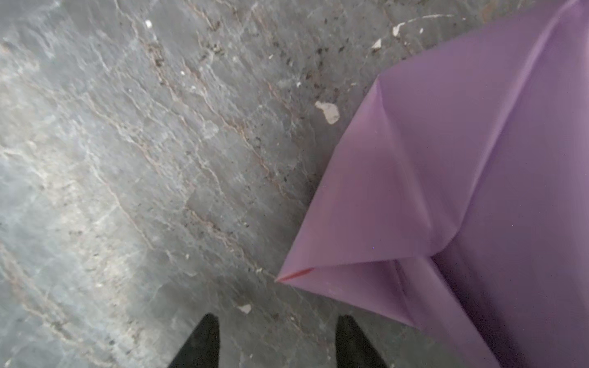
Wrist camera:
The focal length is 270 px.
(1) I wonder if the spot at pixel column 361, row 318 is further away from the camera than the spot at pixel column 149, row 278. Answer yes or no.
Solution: yes
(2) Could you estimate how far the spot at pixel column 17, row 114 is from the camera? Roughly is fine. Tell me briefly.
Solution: Approximately 9cm.
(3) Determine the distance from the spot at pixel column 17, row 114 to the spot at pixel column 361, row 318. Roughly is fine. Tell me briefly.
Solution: Approximately 17cm.
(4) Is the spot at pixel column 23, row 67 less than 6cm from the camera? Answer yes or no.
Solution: no
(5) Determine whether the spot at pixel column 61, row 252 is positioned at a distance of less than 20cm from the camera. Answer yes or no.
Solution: yes
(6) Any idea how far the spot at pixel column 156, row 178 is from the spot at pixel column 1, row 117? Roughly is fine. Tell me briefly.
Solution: roughly 5cm
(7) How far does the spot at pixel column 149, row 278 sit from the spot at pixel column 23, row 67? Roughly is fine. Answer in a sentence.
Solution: It comes to 8cm.
